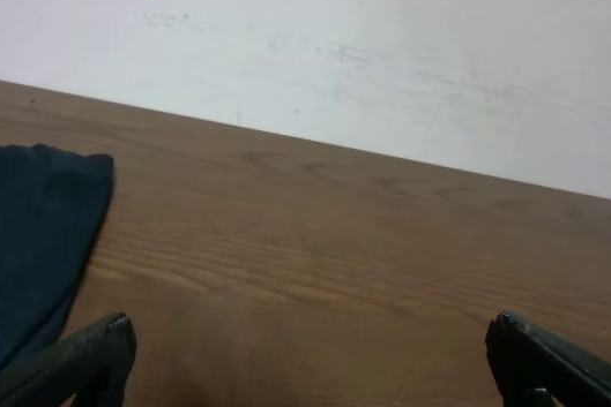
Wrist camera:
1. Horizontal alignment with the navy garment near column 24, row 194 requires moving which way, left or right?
left
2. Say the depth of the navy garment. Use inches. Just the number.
13.3
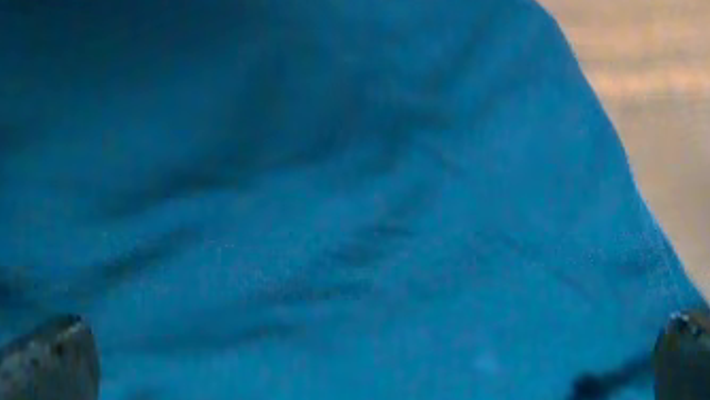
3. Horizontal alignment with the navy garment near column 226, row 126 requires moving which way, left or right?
left
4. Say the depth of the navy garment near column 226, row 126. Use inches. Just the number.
9.6
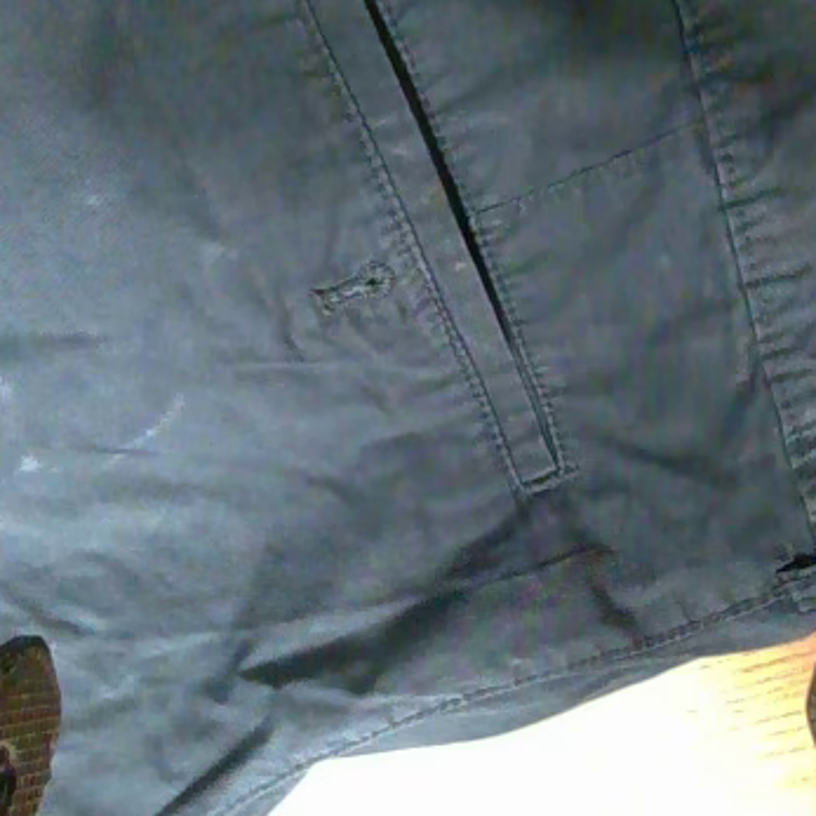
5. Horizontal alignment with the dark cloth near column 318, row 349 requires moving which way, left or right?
left
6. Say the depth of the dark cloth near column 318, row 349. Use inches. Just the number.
8.5
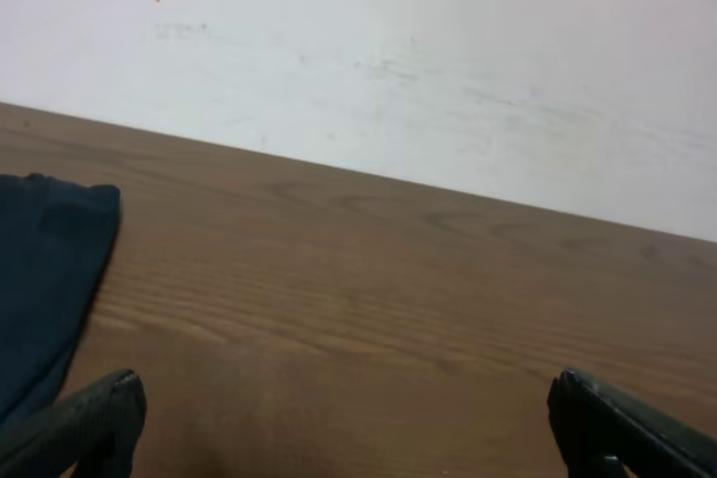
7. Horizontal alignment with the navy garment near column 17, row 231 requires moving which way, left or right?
left
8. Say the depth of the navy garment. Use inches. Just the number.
13.3
